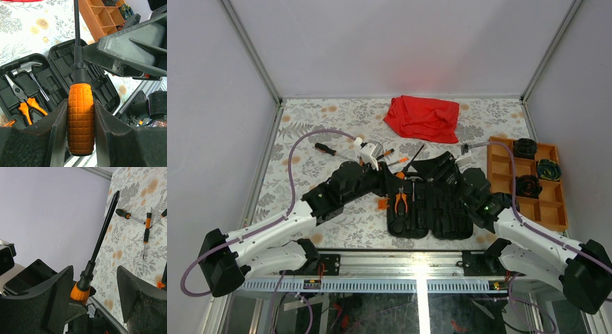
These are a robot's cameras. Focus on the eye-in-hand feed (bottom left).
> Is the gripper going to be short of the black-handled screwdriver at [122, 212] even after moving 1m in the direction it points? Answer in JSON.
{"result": false}
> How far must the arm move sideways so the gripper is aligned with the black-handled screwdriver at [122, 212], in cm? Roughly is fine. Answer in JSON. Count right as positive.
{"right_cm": 11}
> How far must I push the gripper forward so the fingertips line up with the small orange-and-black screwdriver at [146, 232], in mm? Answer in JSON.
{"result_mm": 227}
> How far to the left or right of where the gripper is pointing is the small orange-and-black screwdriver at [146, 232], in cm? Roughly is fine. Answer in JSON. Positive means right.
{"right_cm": 15}
